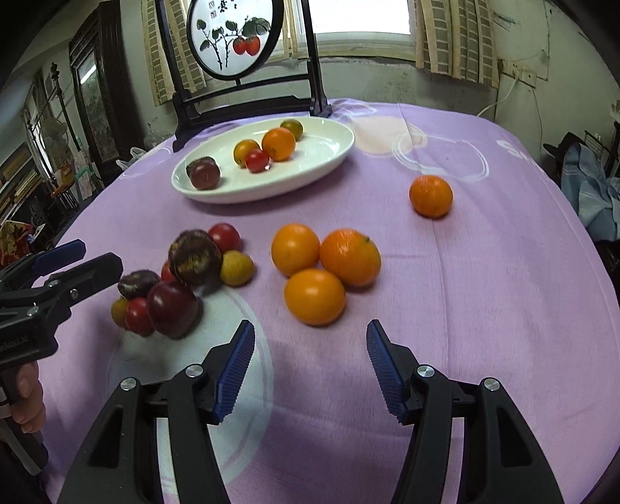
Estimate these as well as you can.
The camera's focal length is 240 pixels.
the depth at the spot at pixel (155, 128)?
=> About 114.6 cm
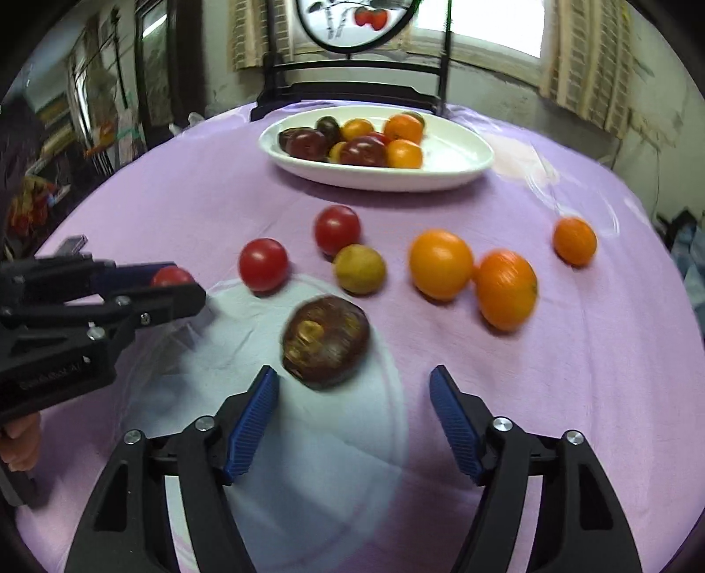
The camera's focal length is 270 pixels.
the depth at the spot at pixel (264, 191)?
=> About 22.5 cm
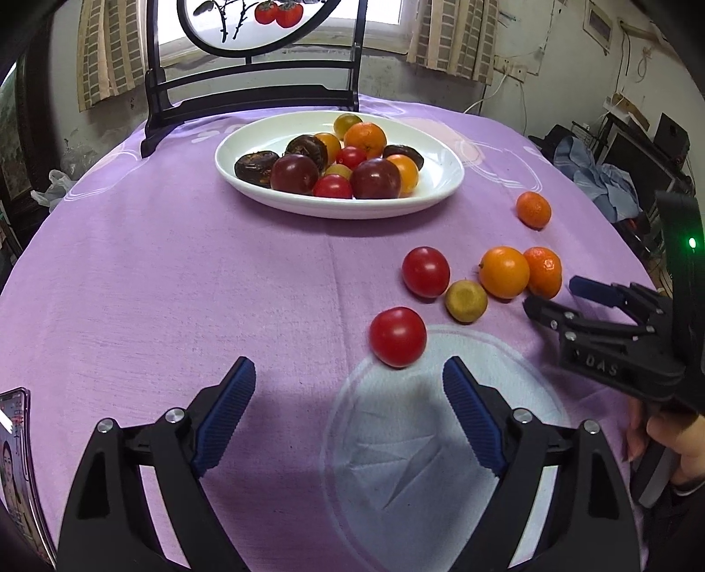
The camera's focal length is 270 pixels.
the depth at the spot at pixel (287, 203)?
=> About 17.5 cm
